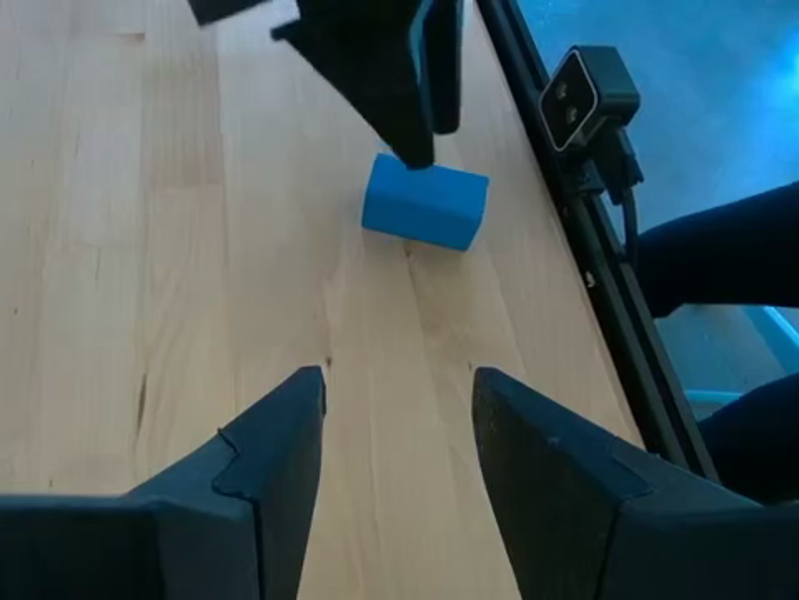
If you stood facing the lens, would the black frame rail at [663, 415] be on your right compared to the blue block at [426, 202]? Return JSON.
=> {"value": "no"}
Should a gripper that must stay clear of the black frame rail at [663, 415] avoid moving left from the blue block at [426, 202], as seen by the camera? Return JSON.
=> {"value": "no"}
